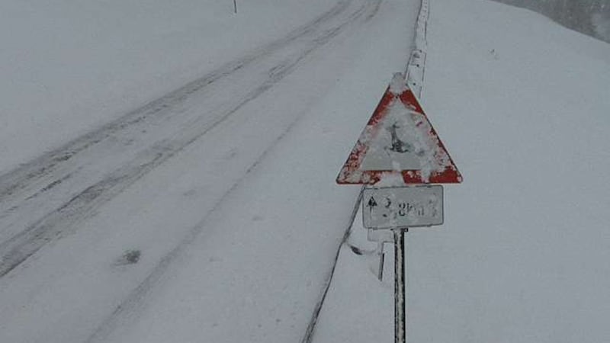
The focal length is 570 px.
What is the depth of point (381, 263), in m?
5.000
